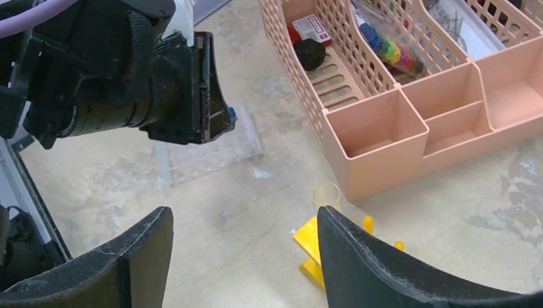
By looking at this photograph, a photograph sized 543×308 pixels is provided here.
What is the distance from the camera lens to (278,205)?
17.77 inches

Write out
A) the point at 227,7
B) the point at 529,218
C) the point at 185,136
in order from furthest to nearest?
the point at 227,7
the point at 529,218
the point at 185,136

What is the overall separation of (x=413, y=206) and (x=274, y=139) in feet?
0.625

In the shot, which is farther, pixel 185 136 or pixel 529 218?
pixel 529 218

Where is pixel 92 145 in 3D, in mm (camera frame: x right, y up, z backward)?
(-272, 13, -562)

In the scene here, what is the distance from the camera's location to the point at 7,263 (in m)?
0.385

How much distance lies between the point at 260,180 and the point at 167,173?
0.130 metres

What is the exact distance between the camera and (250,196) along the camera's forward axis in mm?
464

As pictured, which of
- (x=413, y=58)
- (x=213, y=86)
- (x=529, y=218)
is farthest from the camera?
(x=413, y=58)

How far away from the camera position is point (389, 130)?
45.6 centimetres

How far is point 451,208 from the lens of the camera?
1.358 feet

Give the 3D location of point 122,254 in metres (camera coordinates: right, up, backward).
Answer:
(-0.037, -0.025, -0.091)

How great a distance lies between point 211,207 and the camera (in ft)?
1.529

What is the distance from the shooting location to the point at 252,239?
17.02 inches

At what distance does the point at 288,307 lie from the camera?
383mm

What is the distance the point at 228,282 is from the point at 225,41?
0.400 metres

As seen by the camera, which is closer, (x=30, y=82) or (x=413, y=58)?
(x=30, y=82)

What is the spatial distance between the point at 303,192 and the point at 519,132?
24.1cm

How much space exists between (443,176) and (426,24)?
0.180 meters

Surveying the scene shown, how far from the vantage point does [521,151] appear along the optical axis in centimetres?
43.7

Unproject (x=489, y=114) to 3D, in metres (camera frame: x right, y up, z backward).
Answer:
(0.226, 0.041, -0.412)

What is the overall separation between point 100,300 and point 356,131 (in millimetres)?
394
